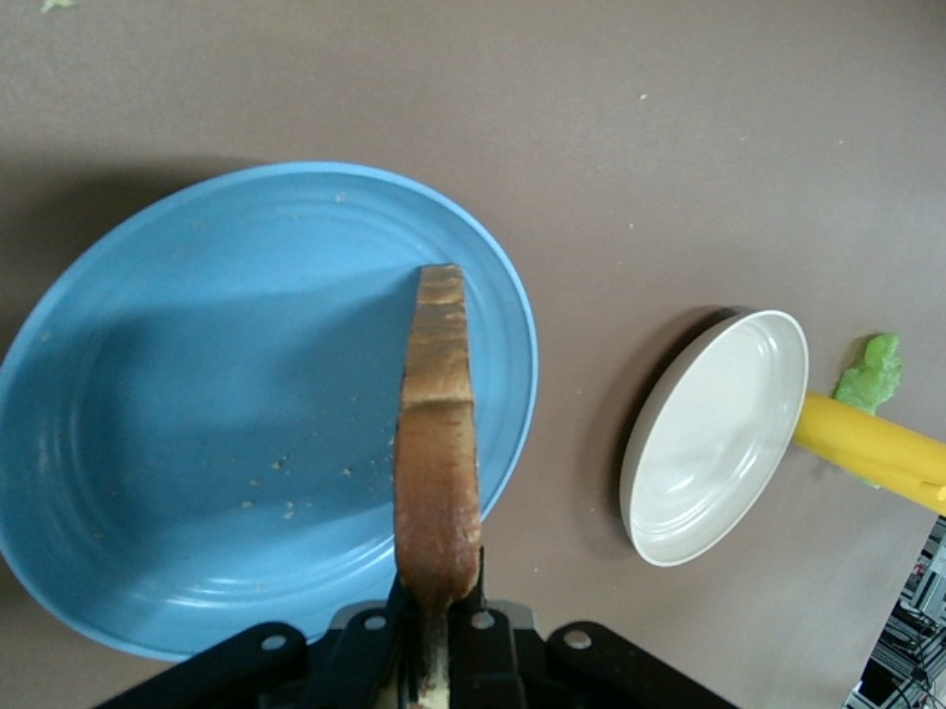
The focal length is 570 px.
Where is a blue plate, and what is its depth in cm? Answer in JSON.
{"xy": [178, 427], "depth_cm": 20.8}
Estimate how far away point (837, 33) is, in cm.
36.5
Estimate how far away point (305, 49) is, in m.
0.195
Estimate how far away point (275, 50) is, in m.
0.190
